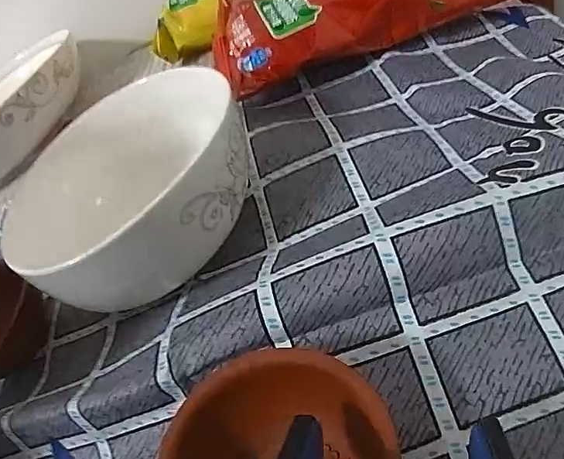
<question>camera to the spot at 134,176 longer than camera to the dark bowl at 14,330?</question>
<answer>yes</answer>
<question>depth from camera for the spot at 512,18</question>
<answer>The depth at the spot at 512,18 is 10.6 in.</answer>
<question>Would you say the spot at 254,243 or the spot at 258,358 is farther from the camera?</question>
<answer>Seen from the camera, of the spot at 254,243 and the spot at 258,358 the further one is the spot at 254,243.</answer>
<question>Could you figure out which of the spot at 9,371 and the spot at 236,44 is farther away?</question>
<answer>Of the two, the spot at 9,371 and the spot at 236,44, the farther is the spot at 236,44.</answer>
<question>Need depth of the spot at 495,15 from the camera.</question>
<answer>Looking through the camera, the spot at 495,15 is about 10.8 in away.</answer>
<question>If I drew a straight line from the dark bowl at 14,330 to the spot at 512,18, how long would it be?</question>
<answer>From the dark bowl at 14,330 to the spot at 512,18 it is 13.3 in.</answer>
<question>Measure how far the spot at 495,15 and the spot at 254,243 are from each other.</question>
<answer>A straight line from the spot at 495,15 to the spot at 254,243 would be 8.7 in long.</answer>
